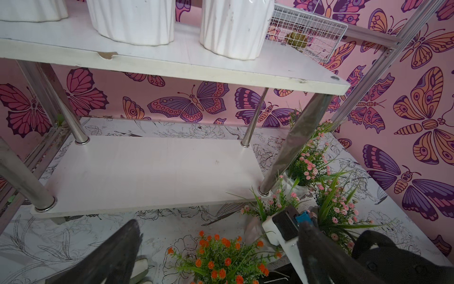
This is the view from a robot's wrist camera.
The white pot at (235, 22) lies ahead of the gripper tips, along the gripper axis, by 0.161 metres.
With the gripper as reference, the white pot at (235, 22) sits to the right.
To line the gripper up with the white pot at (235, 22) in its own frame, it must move 0.118 metres up.
